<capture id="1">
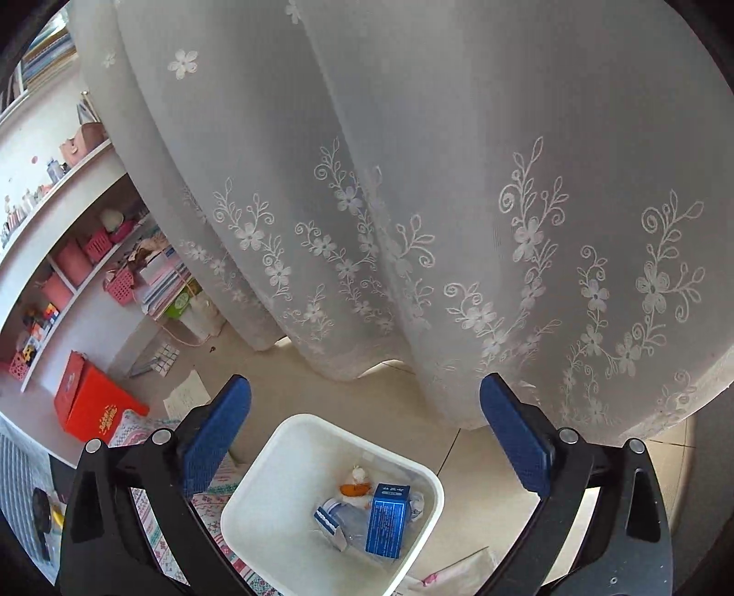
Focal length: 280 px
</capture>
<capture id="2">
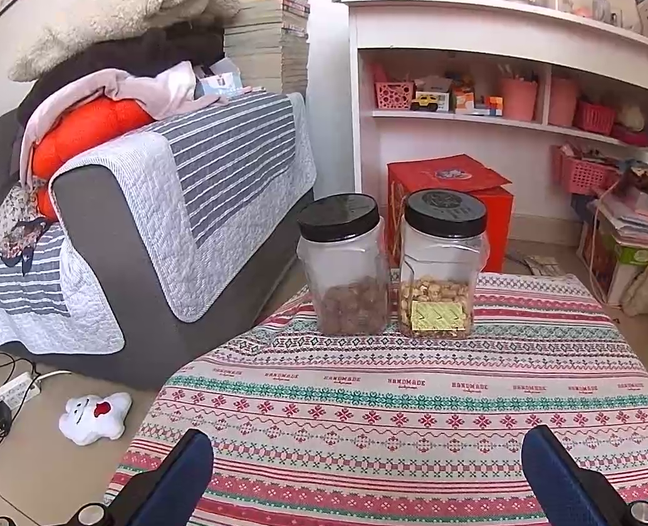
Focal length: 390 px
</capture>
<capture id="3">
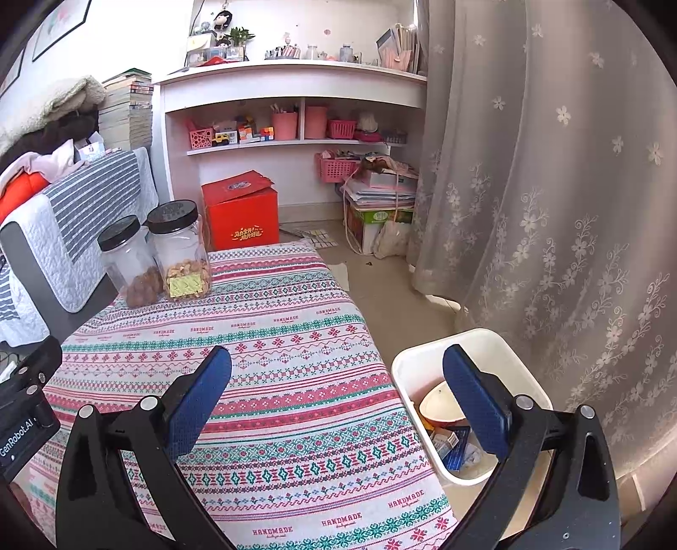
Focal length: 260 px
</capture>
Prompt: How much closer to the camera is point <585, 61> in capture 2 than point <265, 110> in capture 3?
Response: 327 mm.

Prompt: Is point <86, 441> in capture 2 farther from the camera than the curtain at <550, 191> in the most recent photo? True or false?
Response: True.

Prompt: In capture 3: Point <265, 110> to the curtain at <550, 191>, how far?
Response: 1084 mm.

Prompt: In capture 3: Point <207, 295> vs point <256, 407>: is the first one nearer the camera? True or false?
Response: False.

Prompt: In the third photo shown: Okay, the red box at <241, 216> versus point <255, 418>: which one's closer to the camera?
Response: Point <255, 418>.

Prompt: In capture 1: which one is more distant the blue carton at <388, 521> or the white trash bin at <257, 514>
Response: The blue carton.

